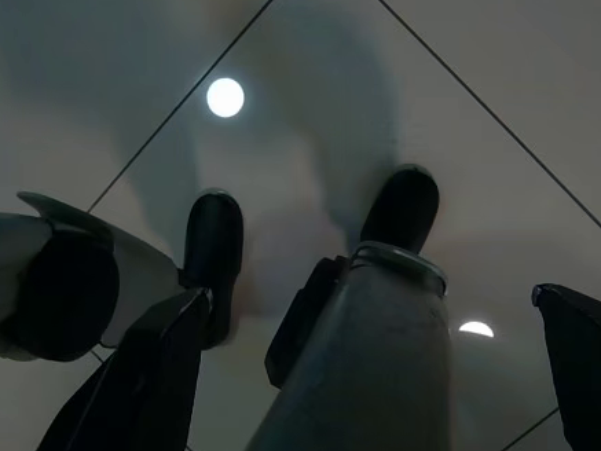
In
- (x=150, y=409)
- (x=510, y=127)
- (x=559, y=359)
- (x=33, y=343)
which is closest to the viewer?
(x=150, y=409)

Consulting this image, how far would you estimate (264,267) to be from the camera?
694 mm

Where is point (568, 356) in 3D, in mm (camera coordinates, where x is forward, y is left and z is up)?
(99, -50, -24)

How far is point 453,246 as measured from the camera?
0.640 meters

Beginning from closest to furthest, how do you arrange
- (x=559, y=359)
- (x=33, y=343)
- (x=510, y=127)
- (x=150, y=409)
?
1. (x=150, y=409)
2. (x=559, y=359)
3. (x=33, y=343)
4. (x=510, y=127)

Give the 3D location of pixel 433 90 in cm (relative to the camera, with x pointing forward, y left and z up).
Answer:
(61.4, -15.1, 15.3)

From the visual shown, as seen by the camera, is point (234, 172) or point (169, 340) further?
point (234, 172)

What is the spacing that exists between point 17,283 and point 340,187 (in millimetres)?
401

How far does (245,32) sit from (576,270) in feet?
1.553

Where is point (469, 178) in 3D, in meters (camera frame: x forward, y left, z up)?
(0.623, -0.194, 0.054)

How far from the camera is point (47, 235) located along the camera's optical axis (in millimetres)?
342

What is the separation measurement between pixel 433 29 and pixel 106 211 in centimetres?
46.1

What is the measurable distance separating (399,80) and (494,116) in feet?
0.374

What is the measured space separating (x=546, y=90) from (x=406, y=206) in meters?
0.201

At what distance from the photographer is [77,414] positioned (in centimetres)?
7.6

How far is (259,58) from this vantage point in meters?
0.647

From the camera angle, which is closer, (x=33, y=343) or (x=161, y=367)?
(x=161, y=367)

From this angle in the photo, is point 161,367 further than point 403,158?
No

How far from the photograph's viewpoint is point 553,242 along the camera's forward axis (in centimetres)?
61.6

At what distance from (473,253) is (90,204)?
1.600 feet

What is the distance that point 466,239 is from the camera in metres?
0.635

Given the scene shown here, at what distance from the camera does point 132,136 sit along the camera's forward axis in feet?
2.284

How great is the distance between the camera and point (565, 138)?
595mm
